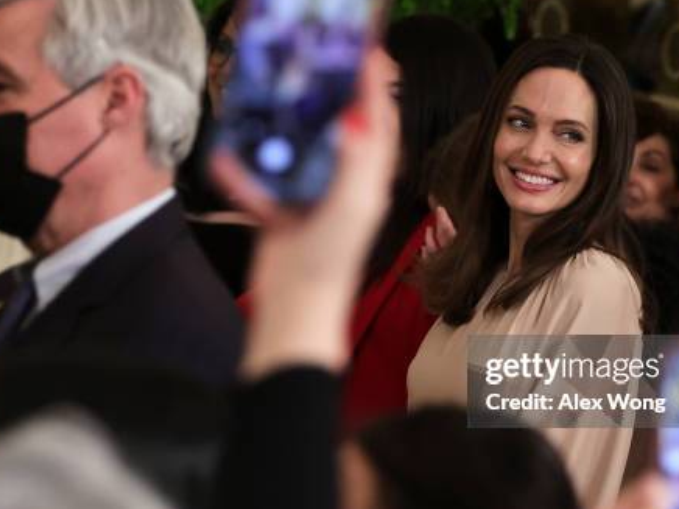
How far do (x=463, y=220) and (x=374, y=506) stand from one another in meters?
3.86

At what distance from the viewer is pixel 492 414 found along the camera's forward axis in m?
4.35

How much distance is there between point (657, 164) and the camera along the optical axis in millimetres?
9552

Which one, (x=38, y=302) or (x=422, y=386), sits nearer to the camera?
(x=38, y=302)

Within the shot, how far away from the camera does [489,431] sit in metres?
2.72

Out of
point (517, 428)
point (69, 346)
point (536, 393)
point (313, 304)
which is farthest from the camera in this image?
point (536, 393)

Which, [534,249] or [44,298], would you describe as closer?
[44,298]

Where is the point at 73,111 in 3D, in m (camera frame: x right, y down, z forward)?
(-0.32, -0.17, 4.00)

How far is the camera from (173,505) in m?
2.14

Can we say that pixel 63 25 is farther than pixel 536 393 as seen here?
No

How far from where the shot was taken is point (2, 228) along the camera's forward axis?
4.08 metres

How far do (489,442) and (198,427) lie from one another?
43 centimetres

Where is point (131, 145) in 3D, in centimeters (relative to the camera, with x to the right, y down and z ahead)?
(-25, -13, 402)

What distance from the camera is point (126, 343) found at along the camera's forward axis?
3682 millimetres

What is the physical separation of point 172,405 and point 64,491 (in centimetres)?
30

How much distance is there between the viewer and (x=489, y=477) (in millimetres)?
2601

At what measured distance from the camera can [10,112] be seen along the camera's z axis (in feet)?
13.2

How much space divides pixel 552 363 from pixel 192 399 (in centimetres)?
342

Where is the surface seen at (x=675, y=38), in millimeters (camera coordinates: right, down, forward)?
(1266, -817, 12655)

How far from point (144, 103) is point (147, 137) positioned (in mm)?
53

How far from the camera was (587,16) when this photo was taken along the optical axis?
526 inches

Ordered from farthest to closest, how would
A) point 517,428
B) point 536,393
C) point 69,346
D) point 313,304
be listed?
point 536,393
point 69,346
point 517,428
point 313,304

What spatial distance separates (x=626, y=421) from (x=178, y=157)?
68.1 inches
